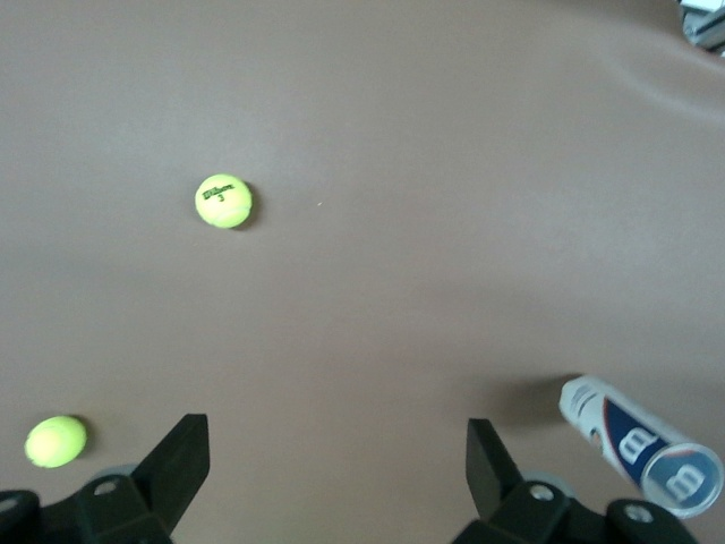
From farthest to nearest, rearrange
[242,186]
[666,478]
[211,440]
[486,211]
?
[211,440] > [486,211] > [242,186] > [666,478]

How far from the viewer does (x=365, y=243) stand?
60.9 cm

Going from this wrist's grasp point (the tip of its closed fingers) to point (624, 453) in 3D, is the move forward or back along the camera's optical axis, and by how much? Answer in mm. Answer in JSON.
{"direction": "forward", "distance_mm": 304}

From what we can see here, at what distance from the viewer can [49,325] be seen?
0.627 m

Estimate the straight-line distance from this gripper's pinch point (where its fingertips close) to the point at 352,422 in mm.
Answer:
501

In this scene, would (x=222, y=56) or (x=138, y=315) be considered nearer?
(x=222, y=56)

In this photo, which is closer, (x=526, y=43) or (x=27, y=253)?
(x=526, y=43)

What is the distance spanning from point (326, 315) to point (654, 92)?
1.755 ft

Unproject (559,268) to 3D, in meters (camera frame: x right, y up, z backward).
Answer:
(0.270, 0.012, -0.613)

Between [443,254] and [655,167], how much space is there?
31.1 centimetres

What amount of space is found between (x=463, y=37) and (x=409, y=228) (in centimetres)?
25.9

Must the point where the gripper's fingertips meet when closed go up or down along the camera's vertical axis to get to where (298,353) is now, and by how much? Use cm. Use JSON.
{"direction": "down", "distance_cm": 4.7}

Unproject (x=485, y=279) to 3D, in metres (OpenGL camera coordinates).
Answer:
(0.167, -0.004, -0.614)

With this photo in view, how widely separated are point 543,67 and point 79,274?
0.698 metres

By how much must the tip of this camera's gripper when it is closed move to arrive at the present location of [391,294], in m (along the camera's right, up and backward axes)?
(0.046, 0.038, -0.454)

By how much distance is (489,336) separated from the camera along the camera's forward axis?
625 mm

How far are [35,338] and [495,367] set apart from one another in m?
0.666

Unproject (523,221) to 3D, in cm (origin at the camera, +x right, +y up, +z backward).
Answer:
(21.7, 7.6, -60.4)

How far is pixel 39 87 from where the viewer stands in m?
0.586

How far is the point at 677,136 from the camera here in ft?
1.930

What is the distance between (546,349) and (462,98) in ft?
1.211

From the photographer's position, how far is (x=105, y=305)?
2.043 feet

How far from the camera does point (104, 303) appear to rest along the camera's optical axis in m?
0.623

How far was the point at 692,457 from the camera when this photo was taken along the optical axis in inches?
17.42

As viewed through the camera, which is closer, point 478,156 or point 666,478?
point 666,478

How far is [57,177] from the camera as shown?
601 millimetres

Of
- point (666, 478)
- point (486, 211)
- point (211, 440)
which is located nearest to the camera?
point (666, 478)
